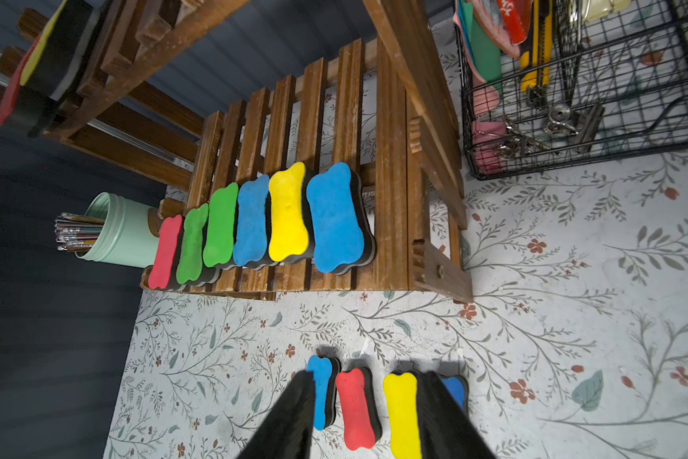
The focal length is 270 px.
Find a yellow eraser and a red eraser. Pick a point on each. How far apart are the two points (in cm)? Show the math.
Yellow eraser: pixel (291, 234), depth ≈ 19.7 cm
Red eraser: pixel (354, 381), depth ≈ 30.0 cm
Offset across the image ≈ 16.0 cm
Depth offset = 30.0 − 19.7 = 10.3 cm
Distance = √(offset across the image² + depth offset²) = √(16.0² + 10.3²) = 19.0 cm
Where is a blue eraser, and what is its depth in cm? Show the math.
Position in the image: (251, 243)
Opposite edges: (251, 181), (251, 266)
Apparent span = 266 − 181 = 85 px
Physical span ≈ 7.3 cm
Distance from the camera = focal length × physical span / apparent span = 270 × 7.3 / 85 = 23.2 cm
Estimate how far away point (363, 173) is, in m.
0.21
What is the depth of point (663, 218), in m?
0.23
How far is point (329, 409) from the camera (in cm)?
31.1
